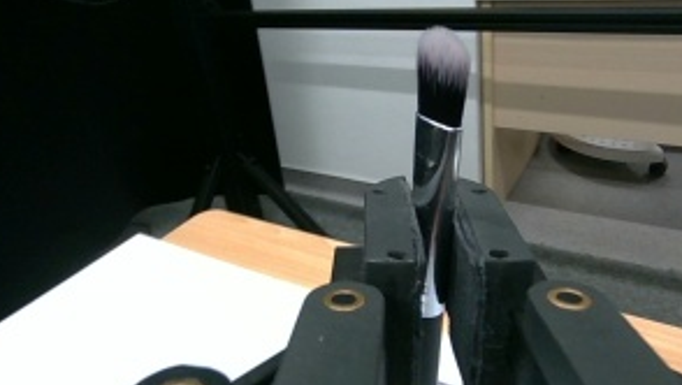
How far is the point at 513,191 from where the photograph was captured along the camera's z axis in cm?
172.6

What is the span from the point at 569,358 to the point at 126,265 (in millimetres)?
543

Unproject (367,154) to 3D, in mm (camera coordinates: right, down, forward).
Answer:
(93, -128, 1692)

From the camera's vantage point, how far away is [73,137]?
4.416 ft

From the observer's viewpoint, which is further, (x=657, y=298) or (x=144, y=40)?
(x=144, y=40)

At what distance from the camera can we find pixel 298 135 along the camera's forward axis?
182.2cm

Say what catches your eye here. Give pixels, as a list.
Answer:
- makeup brush [437,131]

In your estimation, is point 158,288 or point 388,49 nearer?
point 158,288

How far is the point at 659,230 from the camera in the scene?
4.636ft

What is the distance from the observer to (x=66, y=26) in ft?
4.258

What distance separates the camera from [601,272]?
1.304m

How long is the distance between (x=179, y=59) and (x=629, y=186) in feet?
4.991

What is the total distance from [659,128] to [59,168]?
151.3cm

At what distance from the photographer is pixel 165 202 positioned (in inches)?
64.08

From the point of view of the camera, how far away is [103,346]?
438 millimetres

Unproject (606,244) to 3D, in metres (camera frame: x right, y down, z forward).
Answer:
(0.768, 0.151, 1.398)

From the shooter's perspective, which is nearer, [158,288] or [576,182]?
[158,288]

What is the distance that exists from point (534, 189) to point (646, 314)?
0.635m
